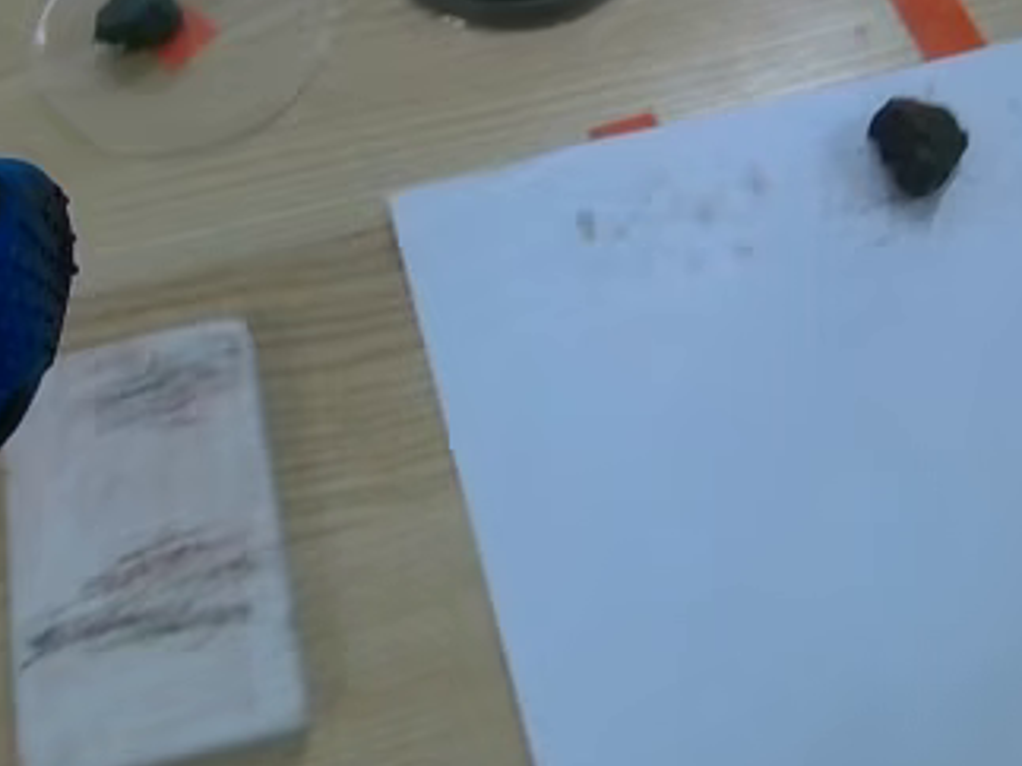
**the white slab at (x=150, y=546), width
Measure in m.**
Around 0.062 metres, I'd say.

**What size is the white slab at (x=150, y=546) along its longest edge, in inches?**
3.9 inches or so.

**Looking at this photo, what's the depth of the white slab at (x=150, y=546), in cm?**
28.2 centimetres or so.

